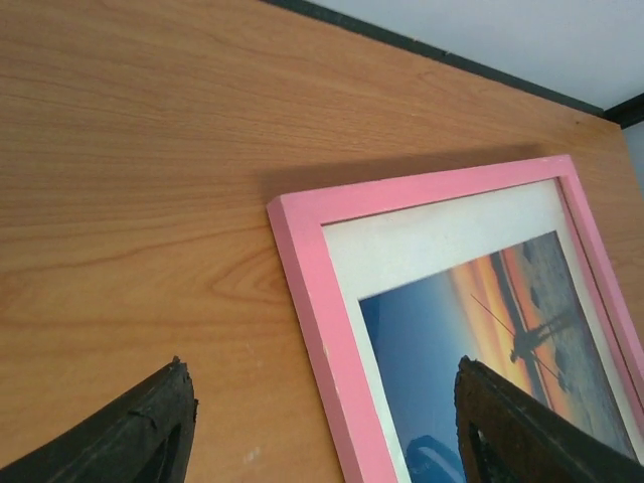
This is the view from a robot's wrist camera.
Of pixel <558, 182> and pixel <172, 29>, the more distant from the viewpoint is pixel <558, 182>.
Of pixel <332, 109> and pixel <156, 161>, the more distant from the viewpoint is pixel <332, 109>.
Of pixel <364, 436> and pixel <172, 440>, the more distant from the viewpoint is pixel <364, 436>.
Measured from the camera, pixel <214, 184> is 224 mm away.
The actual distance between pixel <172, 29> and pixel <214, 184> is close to 101 mm.
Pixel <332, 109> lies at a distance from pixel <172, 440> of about 247 mm.
